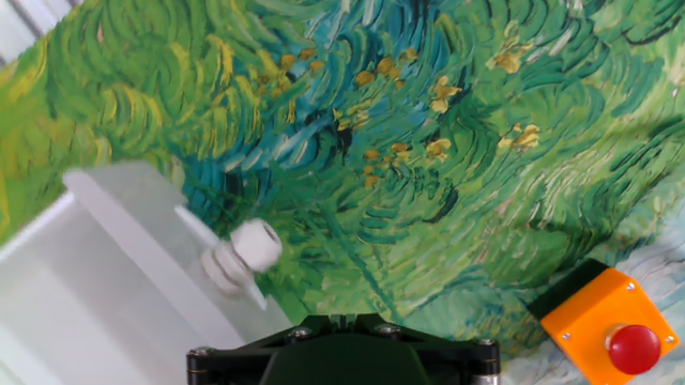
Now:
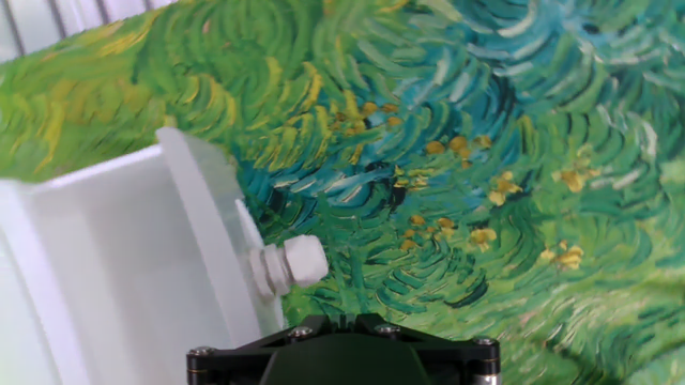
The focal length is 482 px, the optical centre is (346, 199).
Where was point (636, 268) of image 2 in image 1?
[595, 125]
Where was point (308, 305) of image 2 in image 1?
[299, 268]
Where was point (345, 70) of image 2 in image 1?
[250, 29]
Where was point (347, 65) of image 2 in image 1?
[250, 24]
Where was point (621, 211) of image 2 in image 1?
[564, 75]
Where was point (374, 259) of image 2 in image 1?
[344, 205]
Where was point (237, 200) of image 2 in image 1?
[178, 208]
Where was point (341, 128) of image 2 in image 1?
[268, 91]
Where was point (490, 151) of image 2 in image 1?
[419, 62]
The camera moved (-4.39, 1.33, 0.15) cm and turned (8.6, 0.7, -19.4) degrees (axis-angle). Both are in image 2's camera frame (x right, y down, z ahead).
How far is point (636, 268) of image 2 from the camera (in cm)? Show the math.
Match in image 1: (595, 125)
Lens distortion: small
Corrected for the turn = (595, 125) rotated by (-8.6, -0.7, 19.4) degrees = (586, 282)
Shift in x = 586 - 636 = -50 px
Pixels from centre = 586 - 346 = 240 px
Depth = (focal length * move right - pixels from centre * move ahead) / shift = (482 * (-4.39) - 240 * 0.15) / (-50) = (-2115.98 - 36) / (-50) = -2151.98 / (-50) = 43.0 cm
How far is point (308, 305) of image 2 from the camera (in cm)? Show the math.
Match in image 1: (299, 268)
Lens distortion: small
Corrected for the turn = (299, 268) rotated by (-8.6, -0.7, 19.4) degrees = (258, 321)
Shift in x = 258 - 308 = -50 px
Pixels from centre = 258 - 346 = -88 px
Depth = (focal length * move right - pixels from centre * move ahead) / shift = (482 * (-4.39) - (-88) * 0.15) / (-50) = (-2115.98 - (-13.2)) / (-50) = -2102.78 / (-50) = 42.1 cm
